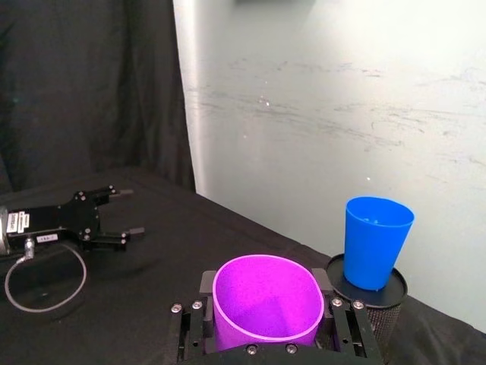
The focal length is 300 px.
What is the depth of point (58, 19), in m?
0.724
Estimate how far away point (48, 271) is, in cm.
45.6
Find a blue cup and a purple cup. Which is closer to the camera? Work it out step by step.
Blue cup: pixel (373, 214), depth ≈ 32.4 cm
Purple cup: pixel (269, 300), depth ≈ 16.5 cm
Comparison: 16.5 < 32.4
Closer: purple cup
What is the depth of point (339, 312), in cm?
13.5
